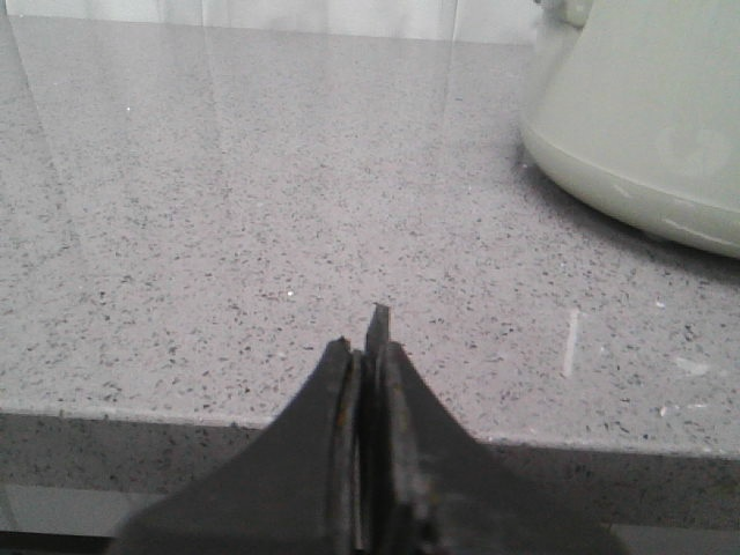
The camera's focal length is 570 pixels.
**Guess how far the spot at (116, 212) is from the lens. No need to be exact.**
The camera is 30 centimetres from the spot at (116, 212).

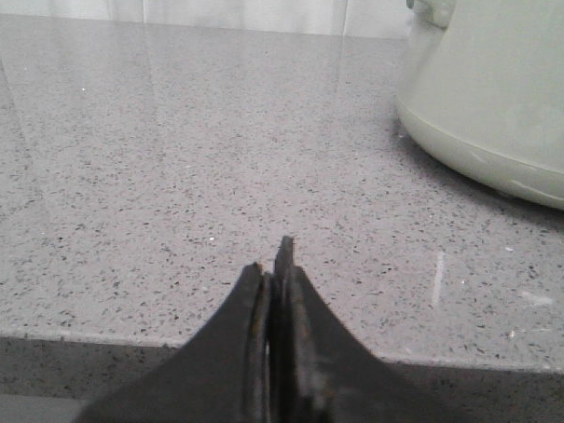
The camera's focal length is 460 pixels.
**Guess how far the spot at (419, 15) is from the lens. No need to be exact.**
The camera is 29 centimetres from the spot at (419, 15).

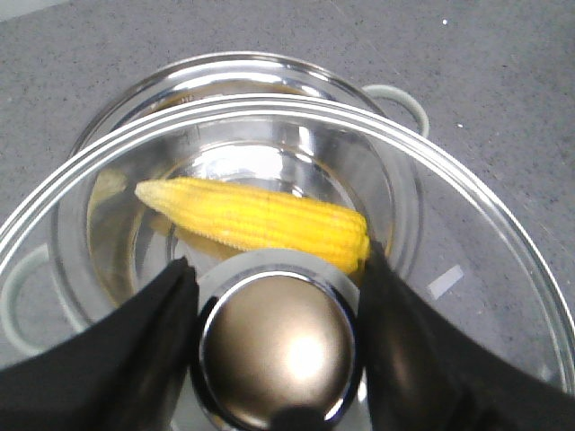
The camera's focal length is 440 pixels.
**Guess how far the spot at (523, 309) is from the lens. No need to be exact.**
The camera is 39 centimetres from the spot at (523, 309).

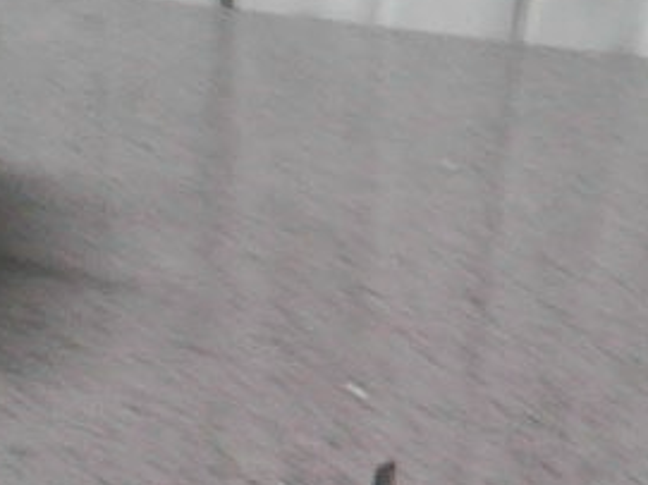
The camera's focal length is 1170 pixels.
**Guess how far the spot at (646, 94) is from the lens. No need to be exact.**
The camera is 68 centimetres from the spot at (646, 94).

